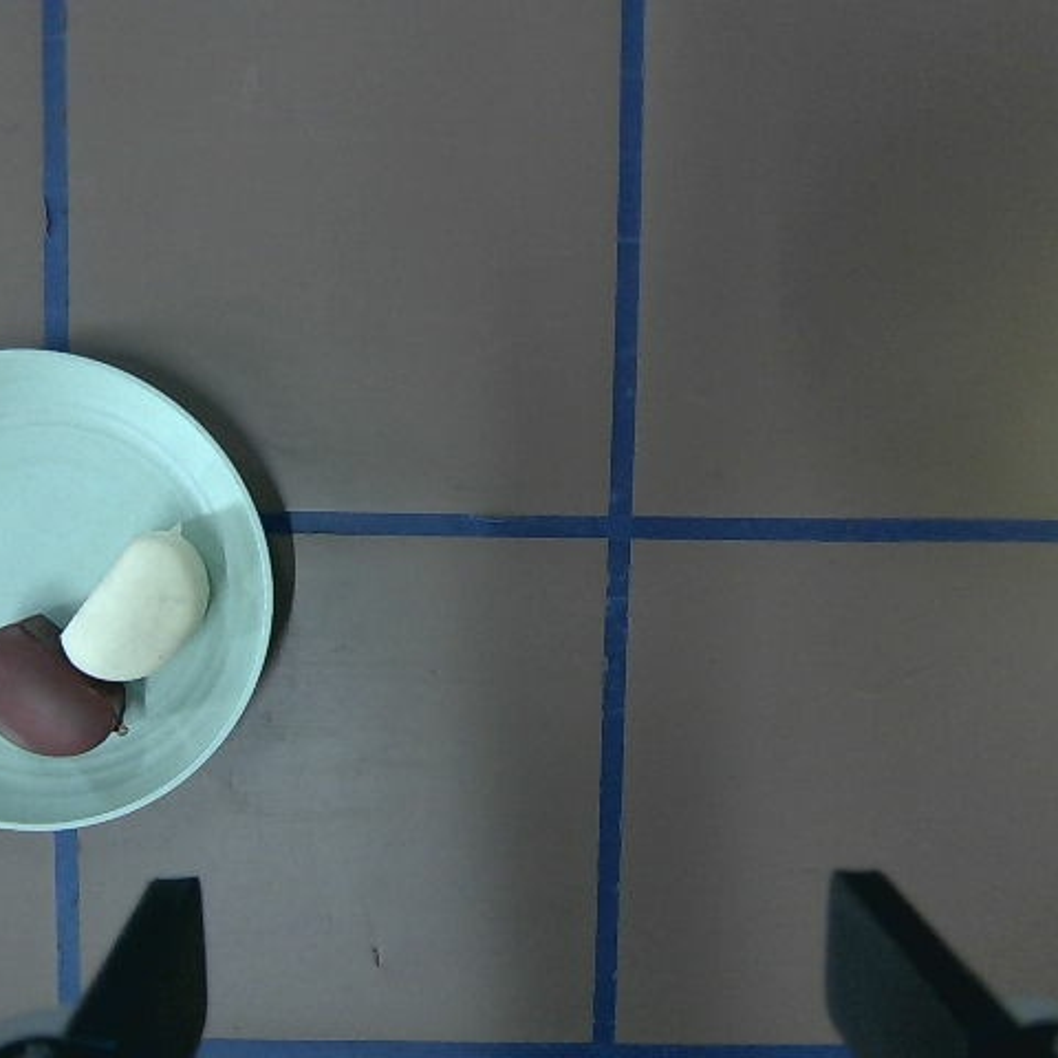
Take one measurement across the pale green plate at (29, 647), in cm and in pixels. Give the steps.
True size ≈ 20.0 cm
Edge pixels: (29, 351), (29, 829)
Apparent size = 829 - 351 = 478 px
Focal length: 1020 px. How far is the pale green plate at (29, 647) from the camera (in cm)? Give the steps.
Depth = focal length * true size / apparent size = 1020 * 20.0 / 478 = 42.7 cm
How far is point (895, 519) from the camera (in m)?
0.443
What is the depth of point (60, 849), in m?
0.456
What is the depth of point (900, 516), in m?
0.443
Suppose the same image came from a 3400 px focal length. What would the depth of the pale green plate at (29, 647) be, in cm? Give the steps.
Depth = focal length * true size / apparent size = 3400 * 20.0 / 478 = 142.3 cm
